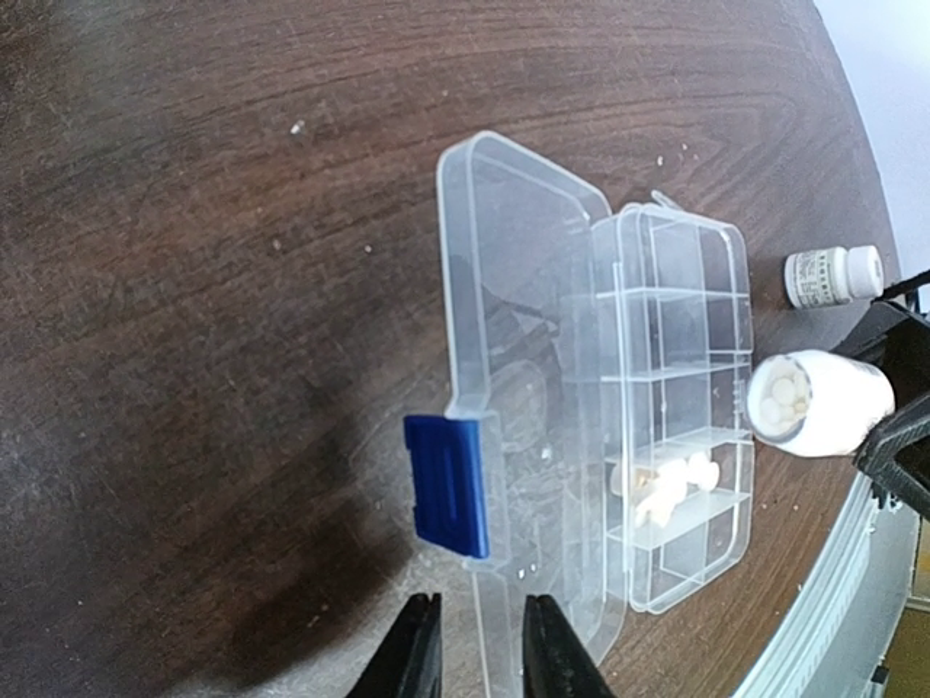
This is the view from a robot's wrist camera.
Q: How far should you strafe to line up with the small bottle at pixel [837, 275] in m? Roughly is fine.
A: right: 0.17 metres
Q: Relative to the gripper, is the round white cap at pixel [863, 262] on the left? Write 1 for yes and 0 for no.
A: 0
Q: Depth reading at the round white cap at pixel [863, 262] in m? Roughly is fine.
A: 0.18 metres
Q: Which side of the fingers is the white bottle at pixel [815, 403] on, and how far over in m? Roughly is fine.
A: right: 0.09 metres
Q: In a straight line, how far is the blue latch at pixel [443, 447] from the fingertips in m? Roughly is fine.
A: 0.04 metres
Q: Estimate how much forward motion is left before the fingertips draw level with the small bottle at pixel [837, 275]. [m] Roughly is fine.
A: 0.13 metres
